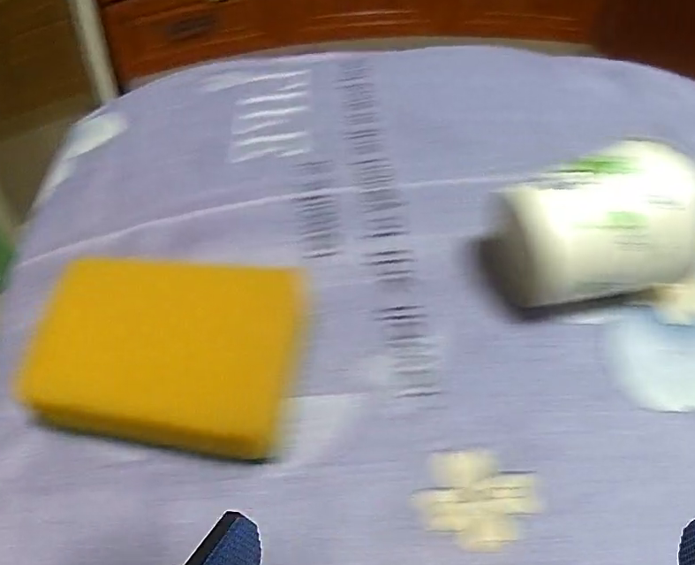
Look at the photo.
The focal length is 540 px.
Compute the depth of the yellow sponge at (162, 355) in camera coordinates. Measure in mm. Format: JSON
=> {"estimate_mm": 192}
Compute the depth of the white paper cup at (605, 236) in camera coordinates. Measure in mm. Format: JSON
=> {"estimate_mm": 197}
Compute the depth of the spot at (320, 89) in camera coordinates. Measure in mm. Format: JSON
=> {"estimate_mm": 357}
Compute the depth of the spot at (218, 234) in camera coordinates. Measure in mm. Format: JSON
=> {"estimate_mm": 269}
Compute the depth of the purple floral tablecloth at (570, 418) in camera coordinates. Measure in mm. Format: JSON
=> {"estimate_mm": 199}
